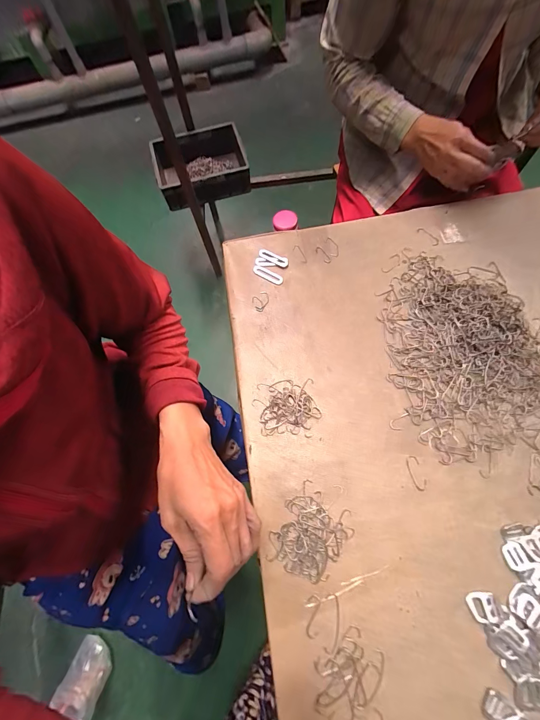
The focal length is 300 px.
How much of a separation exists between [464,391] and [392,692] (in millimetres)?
336

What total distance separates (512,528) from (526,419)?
135mm

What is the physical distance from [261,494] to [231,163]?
1.26 metres

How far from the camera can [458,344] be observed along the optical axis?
415 millimetres

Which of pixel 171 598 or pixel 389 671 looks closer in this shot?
pixel 389 671

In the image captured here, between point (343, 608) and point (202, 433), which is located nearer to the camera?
point (202, 433)

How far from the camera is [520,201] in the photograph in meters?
0.51

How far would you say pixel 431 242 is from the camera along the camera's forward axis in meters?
0.49

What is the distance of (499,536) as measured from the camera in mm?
337

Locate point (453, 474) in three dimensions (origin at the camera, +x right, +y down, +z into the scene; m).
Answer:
(0.225, 0.140, 0.363)

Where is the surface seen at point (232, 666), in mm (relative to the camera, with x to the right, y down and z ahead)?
(-118, 974, 939)

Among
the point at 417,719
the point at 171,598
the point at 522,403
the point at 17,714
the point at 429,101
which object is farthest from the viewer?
the point at 429,101

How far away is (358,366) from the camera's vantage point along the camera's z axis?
0.42m

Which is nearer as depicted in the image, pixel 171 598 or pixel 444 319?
pixel 444 319

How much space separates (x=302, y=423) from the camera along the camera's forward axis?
1.301ft

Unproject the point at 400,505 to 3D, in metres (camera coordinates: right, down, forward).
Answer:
(0.157, 0.175, 0.356)

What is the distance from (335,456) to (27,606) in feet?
4.22

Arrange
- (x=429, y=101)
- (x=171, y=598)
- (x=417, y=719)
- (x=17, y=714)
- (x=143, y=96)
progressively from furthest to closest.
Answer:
(x=143, y=96) → (x=429, y=101) → (x=171, y=598) → (x=417, y=719) → (x=17, y=714)

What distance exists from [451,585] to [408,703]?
116mm

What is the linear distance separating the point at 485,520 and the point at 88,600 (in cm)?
51.9

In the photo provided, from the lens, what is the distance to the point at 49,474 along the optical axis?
23.4 centimetres

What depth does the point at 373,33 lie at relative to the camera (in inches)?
17.74

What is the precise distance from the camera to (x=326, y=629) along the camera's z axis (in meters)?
0.32
